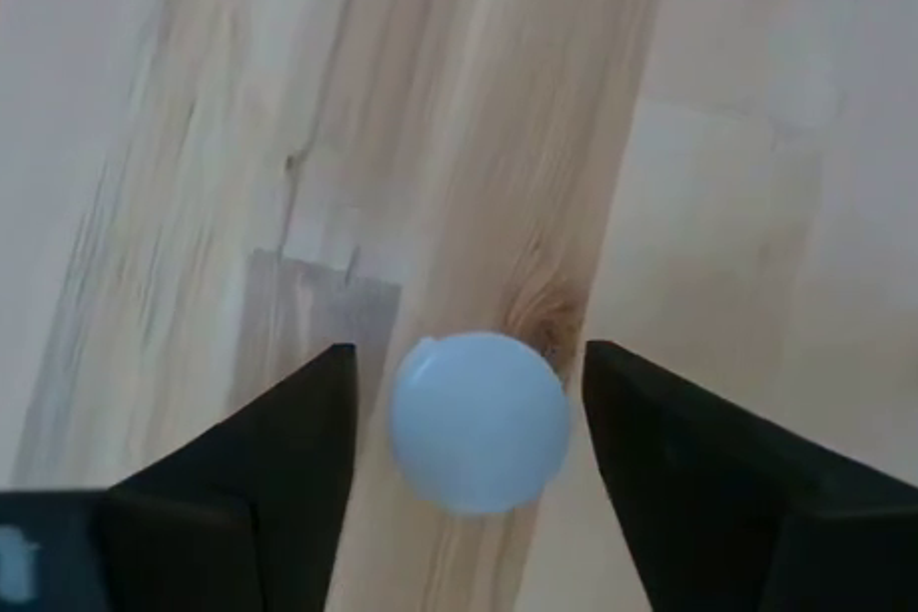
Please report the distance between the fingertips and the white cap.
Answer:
1.7 centimeters
